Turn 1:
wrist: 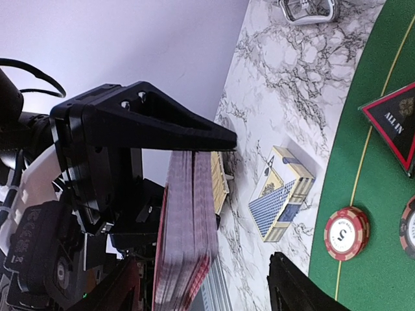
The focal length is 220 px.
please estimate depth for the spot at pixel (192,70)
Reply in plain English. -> It's roughly 52.6 cm from the lens.
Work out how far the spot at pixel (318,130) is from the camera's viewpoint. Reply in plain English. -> The spot at pixel (318,130) sits about 20.1 cm away.
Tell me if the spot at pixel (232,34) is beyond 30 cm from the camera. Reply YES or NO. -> YES
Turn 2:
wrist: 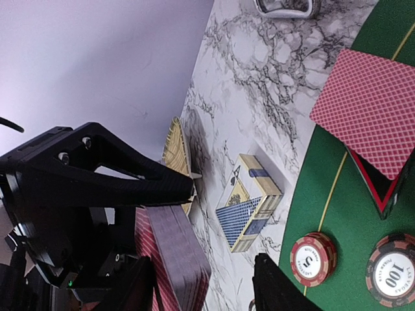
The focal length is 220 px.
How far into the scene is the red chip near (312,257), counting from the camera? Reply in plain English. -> About 13.7 cm.
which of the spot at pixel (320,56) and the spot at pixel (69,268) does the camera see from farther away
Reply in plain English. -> I'd go with the spot at pixel (320,56).
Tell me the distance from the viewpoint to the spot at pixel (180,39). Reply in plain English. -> About 47.0 cm from the camera.
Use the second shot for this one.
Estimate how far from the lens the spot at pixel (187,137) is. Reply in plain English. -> About 47.5 cm.
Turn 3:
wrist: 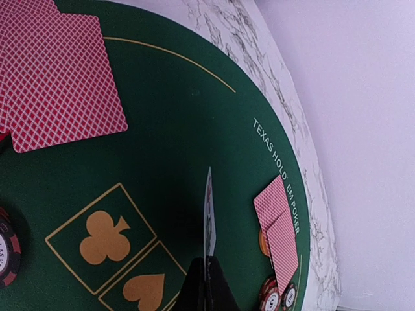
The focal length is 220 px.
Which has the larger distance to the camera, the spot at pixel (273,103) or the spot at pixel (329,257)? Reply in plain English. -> That would be the spot at pixel (329,257).
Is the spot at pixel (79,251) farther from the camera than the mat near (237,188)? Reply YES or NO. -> NO
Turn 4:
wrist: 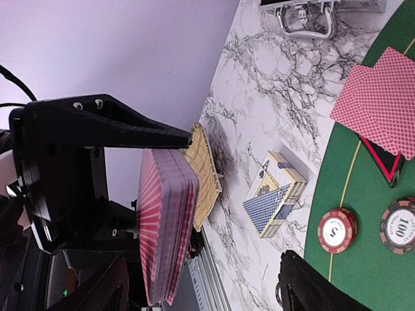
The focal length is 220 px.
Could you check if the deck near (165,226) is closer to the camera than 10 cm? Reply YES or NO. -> YES
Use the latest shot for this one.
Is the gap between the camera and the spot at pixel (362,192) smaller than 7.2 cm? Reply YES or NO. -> NO
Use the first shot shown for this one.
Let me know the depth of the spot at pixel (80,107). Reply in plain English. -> Estimated at 9.9 cm.
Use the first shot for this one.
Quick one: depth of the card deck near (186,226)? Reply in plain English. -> Roughly 6.6 cm from the viewpoint.
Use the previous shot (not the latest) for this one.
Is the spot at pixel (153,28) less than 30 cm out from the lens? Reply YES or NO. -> YES
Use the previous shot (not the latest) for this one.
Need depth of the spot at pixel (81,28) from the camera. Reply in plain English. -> 11.3 cm from the camera.
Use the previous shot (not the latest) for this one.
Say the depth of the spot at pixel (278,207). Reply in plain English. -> Depth: 23.2 cm.
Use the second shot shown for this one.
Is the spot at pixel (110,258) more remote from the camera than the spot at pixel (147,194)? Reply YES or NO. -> YES
